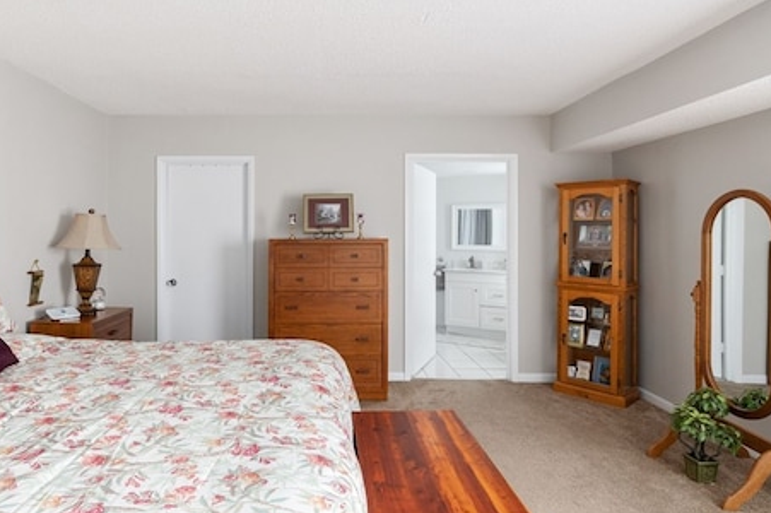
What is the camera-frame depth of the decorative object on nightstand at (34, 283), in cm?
346.5
